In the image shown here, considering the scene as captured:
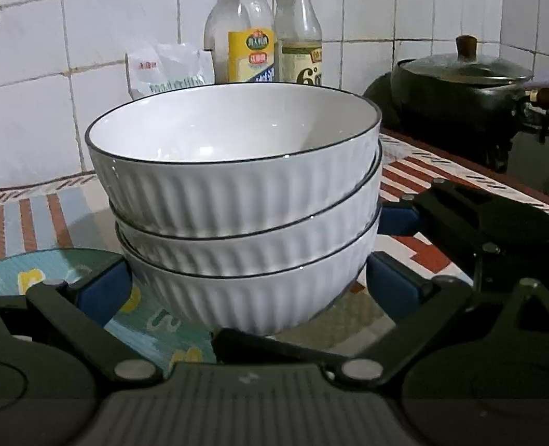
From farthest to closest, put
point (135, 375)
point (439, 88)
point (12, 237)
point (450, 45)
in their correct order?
1. point (450, 45)
2. point (439, 88)
3. point (12, 237)
4. point (135, 375)

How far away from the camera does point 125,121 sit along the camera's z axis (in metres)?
0.160

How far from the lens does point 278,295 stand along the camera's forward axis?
0.127 meters

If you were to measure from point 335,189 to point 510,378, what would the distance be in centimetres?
6.9

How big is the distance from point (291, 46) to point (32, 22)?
1.139 feet

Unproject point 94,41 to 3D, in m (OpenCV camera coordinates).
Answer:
(-0.216, -0.214, 0.393)

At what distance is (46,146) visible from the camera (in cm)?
41.7

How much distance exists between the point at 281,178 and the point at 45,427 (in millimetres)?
81

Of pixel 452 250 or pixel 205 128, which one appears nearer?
pixel 452 250

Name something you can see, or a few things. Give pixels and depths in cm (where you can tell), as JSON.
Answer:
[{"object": "teal plate", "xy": [33, 277]}, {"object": "lidded wok", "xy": [465, 90], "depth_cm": 51.1}, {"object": "salt bag", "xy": [169, 70], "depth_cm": 45.4}]

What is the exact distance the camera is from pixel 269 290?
125mm

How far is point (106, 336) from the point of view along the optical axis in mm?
72

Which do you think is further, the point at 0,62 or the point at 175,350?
the point at 0,62

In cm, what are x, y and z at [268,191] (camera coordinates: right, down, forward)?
(-0.2, -0.9, 10.5)

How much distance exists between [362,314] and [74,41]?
0.422 m

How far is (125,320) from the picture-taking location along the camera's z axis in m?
0.217

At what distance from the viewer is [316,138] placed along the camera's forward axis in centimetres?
19.2

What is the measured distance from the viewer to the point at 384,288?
13.0cm
